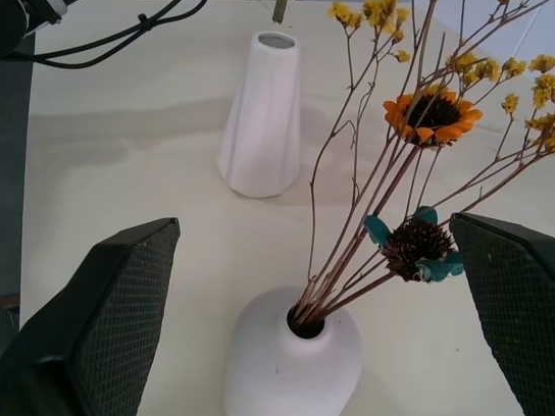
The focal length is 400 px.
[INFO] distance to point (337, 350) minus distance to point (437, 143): 1.6 inches.
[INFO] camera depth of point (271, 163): 14.2 inches.
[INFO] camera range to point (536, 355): 2.8 inches.
